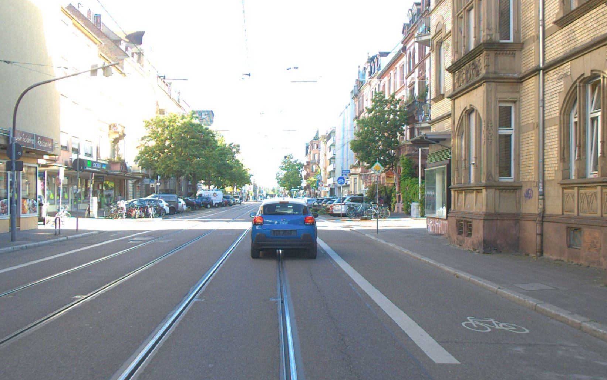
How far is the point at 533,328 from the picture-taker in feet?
24.2

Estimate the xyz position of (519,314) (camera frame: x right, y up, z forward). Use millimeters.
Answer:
(2993, -1644, 8315)

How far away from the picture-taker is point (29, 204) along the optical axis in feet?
87.0

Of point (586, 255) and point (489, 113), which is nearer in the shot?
point (586, 255)

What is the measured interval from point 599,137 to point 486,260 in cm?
369

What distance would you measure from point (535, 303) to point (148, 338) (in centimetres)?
580

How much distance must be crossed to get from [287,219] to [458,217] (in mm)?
6550

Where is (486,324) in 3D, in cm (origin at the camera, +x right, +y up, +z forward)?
(228, -160, 748)

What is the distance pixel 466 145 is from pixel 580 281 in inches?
326

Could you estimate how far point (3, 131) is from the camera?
22.4 m

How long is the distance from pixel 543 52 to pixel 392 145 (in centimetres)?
3698

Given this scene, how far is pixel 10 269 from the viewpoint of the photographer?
13155mm

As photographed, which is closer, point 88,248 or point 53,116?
point 88,248

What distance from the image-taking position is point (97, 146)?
5735 centimetres

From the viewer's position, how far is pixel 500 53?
16587 mm

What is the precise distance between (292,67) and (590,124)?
10.7m

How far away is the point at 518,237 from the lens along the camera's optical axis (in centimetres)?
1638

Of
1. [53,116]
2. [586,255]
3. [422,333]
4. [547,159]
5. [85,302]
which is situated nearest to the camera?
[422,333]

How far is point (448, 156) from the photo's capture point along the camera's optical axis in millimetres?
23617

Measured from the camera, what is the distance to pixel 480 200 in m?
17.2

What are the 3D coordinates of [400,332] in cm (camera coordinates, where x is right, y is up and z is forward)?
(113, -159, 698)

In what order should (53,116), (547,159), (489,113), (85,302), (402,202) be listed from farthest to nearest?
(402,202) > (53,116) > (489,113) > (547,159) > (85,302)

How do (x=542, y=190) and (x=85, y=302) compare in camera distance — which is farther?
(x=542, y=190)
